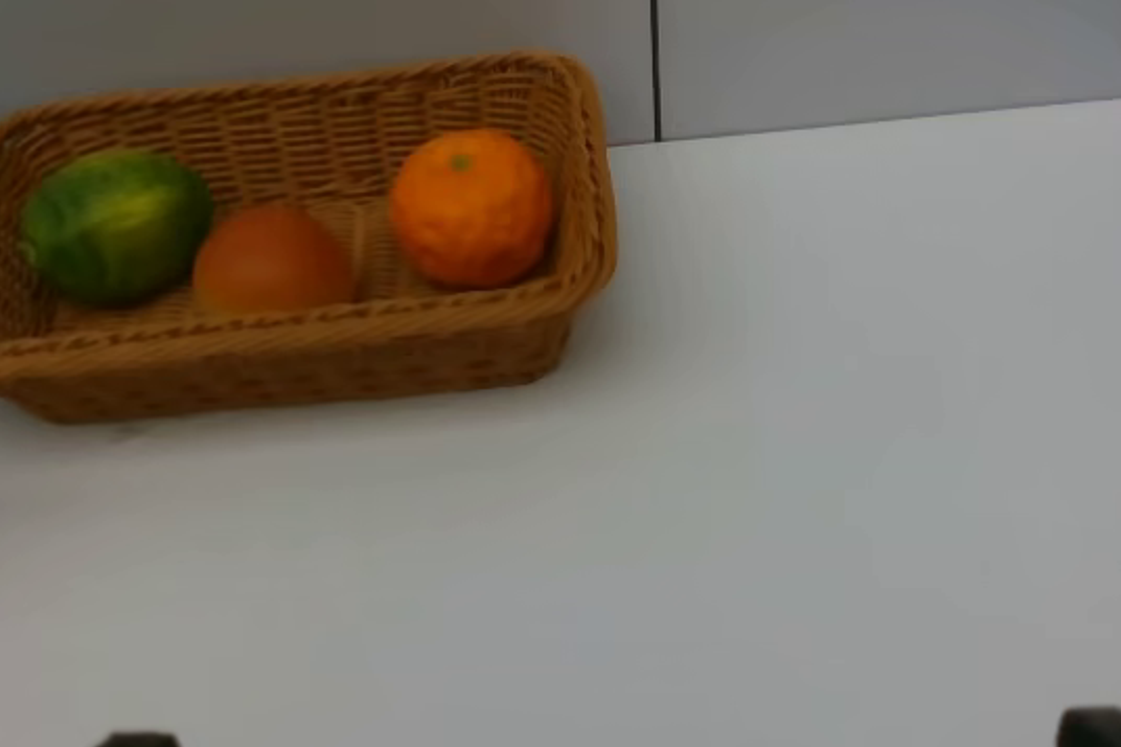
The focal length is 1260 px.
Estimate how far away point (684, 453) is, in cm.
53.6
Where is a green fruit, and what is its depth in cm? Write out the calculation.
Pixel: (113, 224)
Edges: (117, 149), (117, 304)
Apparent size = 304 - 149 = 155 px
Actual size: about 7.1 cm
Depth = focal length * actual size / apparent size = 1260 * 7.1 / 155 = 57.7 cm
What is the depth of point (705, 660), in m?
0.460
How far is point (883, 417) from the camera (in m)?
0.542
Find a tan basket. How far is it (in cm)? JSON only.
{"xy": [323, 143], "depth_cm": 65.8}
